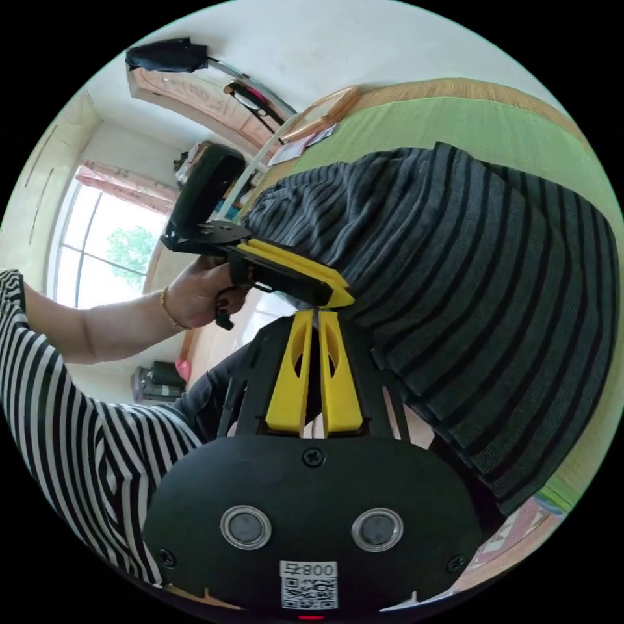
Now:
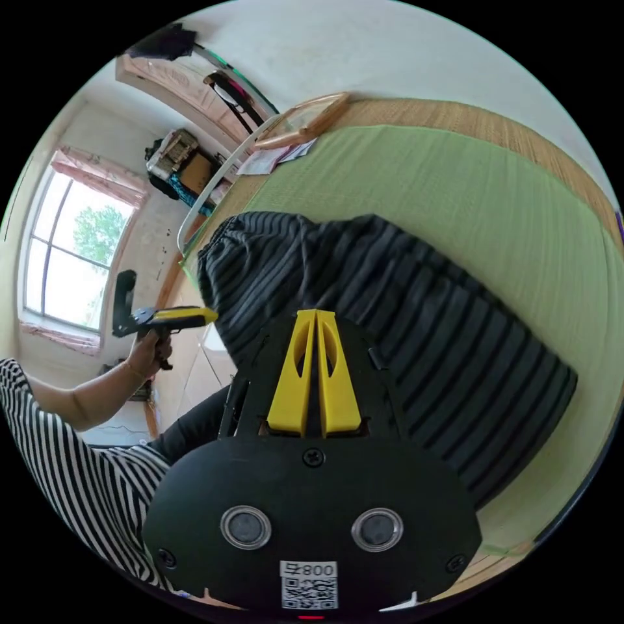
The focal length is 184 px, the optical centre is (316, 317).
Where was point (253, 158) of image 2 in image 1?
[282, 150]
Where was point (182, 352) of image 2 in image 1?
[218, 351]
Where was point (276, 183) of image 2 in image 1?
[308, 159]
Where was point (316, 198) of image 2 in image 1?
[348, 157]
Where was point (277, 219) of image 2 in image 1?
[315, 171]
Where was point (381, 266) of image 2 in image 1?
[416, 172]
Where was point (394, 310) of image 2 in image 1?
[436, 195]
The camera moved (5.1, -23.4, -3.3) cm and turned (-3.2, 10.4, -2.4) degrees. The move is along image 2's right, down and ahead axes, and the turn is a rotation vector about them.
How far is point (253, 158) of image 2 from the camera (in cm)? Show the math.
Same point in image 1: (282, 150)
Lens distortion: too large to triangulate
Estimated depth ≈ 91.0 cm
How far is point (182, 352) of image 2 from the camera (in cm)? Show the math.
Same point in image 1: (218, 351)
Lens distortion: too large to triangulate
Estimated depth ≈ 251.4 cm
